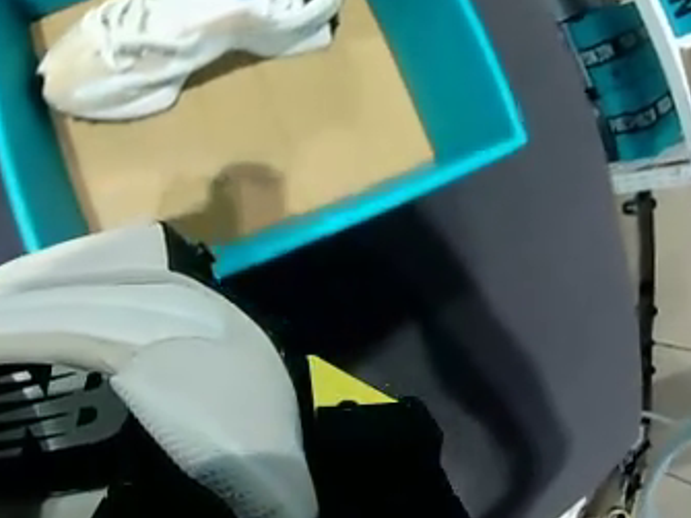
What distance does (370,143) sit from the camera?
42.7 centimetres

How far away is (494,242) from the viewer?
0.493 meters

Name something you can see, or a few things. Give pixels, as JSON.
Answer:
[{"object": "padded heel collar", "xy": [213, 312]}]

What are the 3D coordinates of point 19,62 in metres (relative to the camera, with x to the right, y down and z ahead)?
(-0.263, -0.154, 0.253)

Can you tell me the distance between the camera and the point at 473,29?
31.4cm

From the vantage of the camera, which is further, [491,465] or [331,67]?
[491,465]

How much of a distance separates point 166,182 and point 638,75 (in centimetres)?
128.7

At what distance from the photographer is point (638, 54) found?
0.983 m

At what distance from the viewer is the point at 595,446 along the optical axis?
2.004 ft

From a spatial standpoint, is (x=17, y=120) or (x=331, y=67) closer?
(x=17, y=120)

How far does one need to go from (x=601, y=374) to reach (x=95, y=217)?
0.719m

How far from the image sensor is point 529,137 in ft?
1.664

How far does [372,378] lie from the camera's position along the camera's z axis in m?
0.450

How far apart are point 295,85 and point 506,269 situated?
32.1 centimetres

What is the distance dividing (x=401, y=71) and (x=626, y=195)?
179.1cm

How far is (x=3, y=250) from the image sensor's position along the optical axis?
31.6cm

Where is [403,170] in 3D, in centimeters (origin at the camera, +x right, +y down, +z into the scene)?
(6.1, -9.0, 44.0)

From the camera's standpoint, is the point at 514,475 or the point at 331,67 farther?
the point at 514,475
